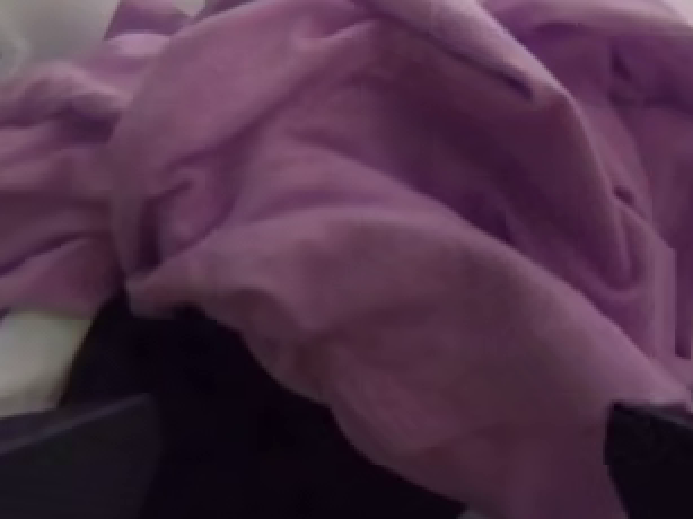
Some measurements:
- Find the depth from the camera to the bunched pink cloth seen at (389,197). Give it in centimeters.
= 18.6
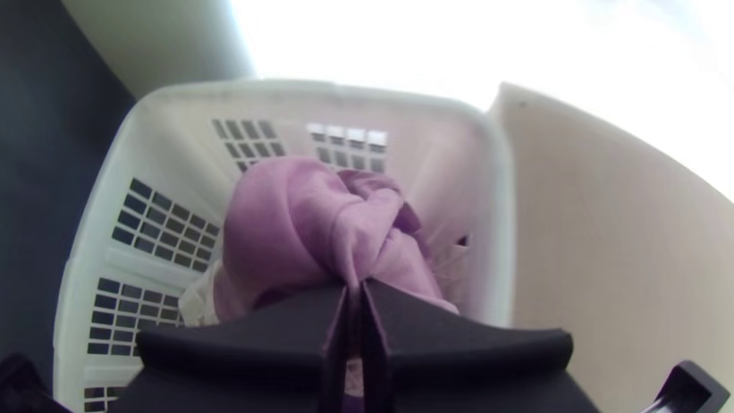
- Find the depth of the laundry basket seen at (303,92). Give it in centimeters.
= 25.7
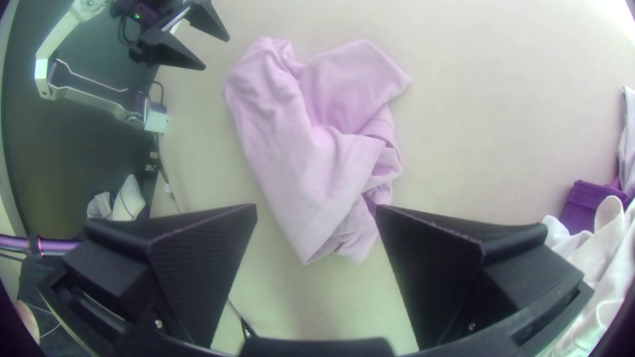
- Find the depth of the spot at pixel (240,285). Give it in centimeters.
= 30.4
